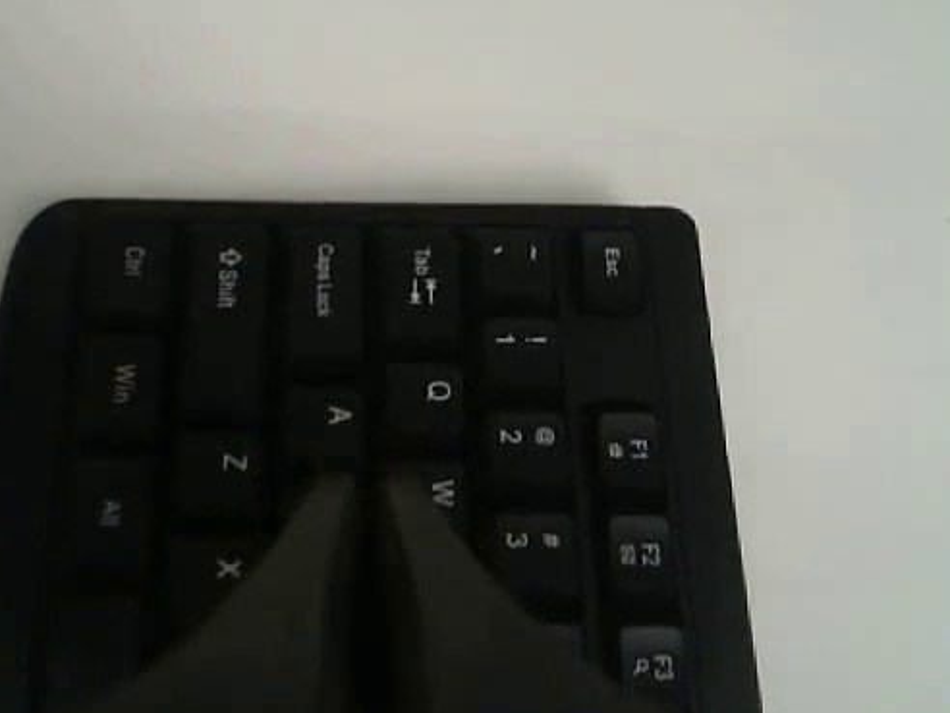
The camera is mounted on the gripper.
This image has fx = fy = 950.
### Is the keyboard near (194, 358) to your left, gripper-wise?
Yes.

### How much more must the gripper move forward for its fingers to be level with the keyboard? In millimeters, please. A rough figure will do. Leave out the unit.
62

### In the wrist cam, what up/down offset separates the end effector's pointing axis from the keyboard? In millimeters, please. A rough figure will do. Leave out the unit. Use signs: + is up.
6

